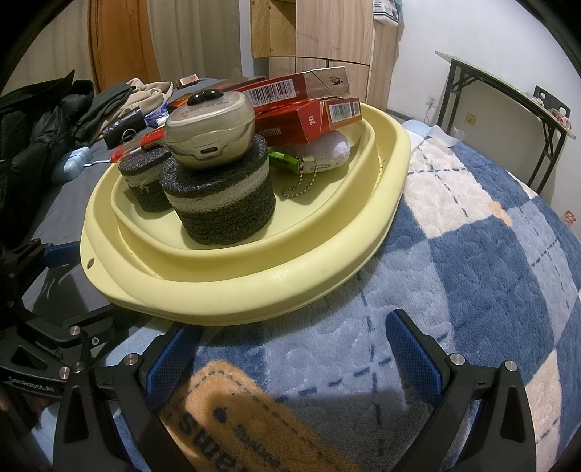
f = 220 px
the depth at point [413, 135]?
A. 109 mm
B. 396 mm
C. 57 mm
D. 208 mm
D
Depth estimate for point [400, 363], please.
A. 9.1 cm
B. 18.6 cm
A
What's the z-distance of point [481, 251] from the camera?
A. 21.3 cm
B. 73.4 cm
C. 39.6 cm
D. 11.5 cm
D
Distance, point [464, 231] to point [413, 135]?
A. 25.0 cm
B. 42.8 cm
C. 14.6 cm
C
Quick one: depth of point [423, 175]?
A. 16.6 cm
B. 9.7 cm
A
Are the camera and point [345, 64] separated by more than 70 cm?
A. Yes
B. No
A
